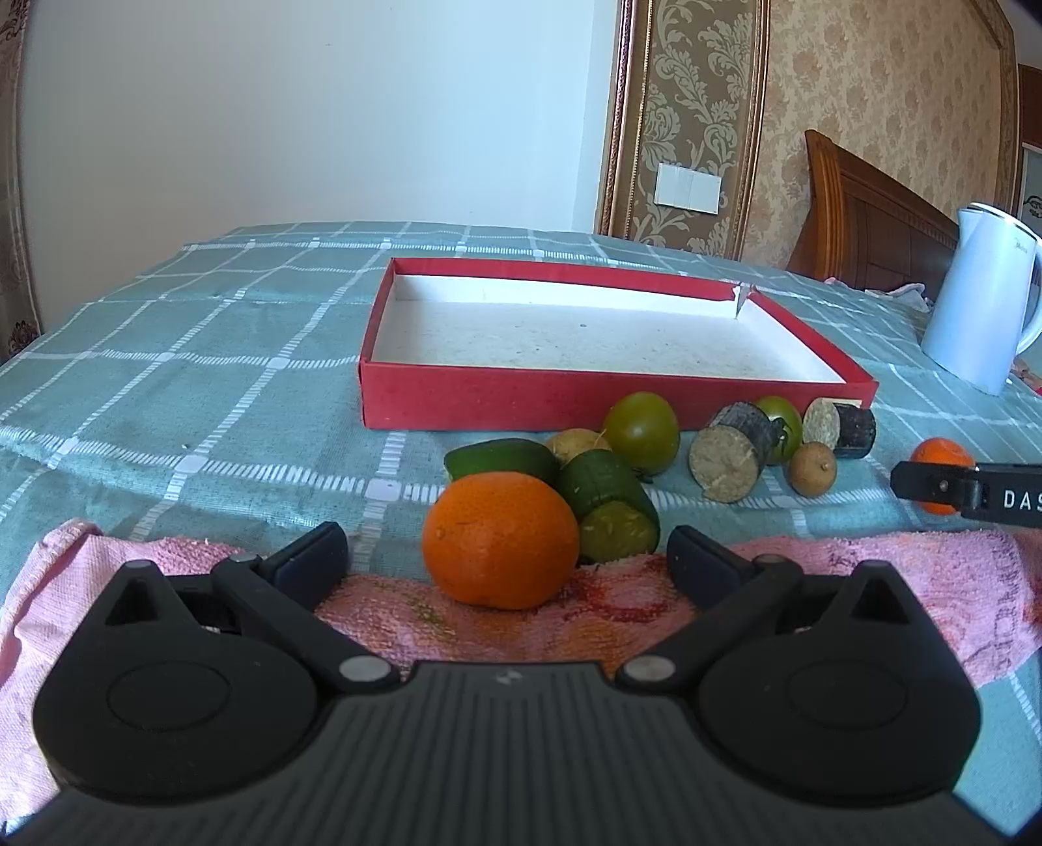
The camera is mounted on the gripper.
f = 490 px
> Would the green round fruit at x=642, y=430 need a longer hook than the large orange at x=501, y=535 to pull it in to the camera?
yes
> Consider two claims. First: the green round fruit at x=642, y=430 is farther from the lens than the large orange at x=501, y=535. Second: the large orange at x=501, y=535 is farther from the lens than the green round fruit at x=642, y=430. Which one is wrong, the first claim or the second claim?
the second claim
